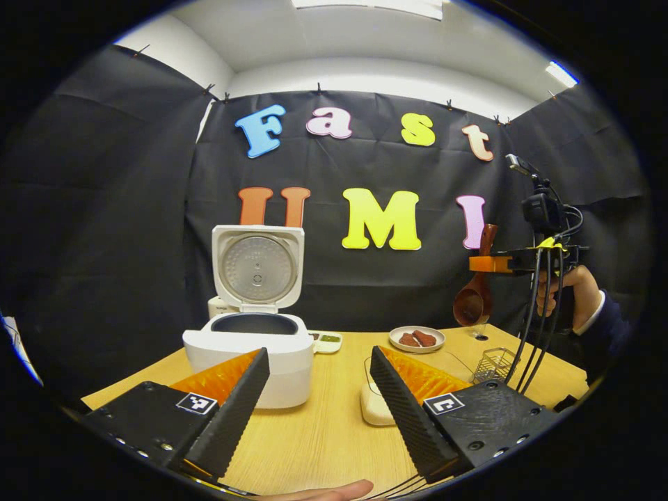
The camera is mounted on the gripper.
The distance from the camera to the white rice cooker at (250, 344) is 30.4 centimeters.
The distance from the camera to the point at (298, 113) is 98.1 centimeters.
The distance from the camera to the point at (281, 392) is 30.5 centimeters.
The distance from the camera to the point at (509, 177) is 96.7 centimeters.
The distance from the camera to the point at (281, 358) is 29.7 centimeters.
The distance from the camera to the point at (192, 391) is 7.0 centimeters.
